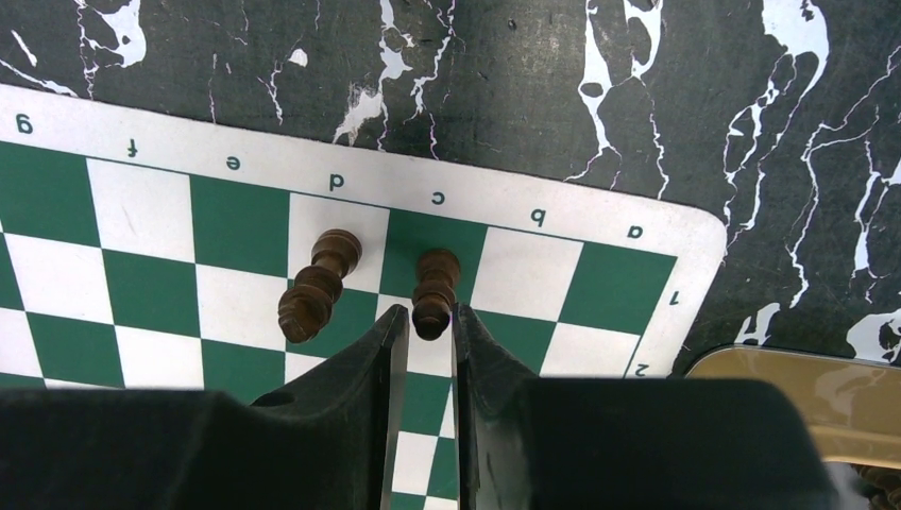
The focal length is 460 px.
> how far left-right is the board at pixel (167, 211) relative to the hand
99 mm left
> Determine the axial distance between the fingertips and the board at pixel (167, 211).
44 mm
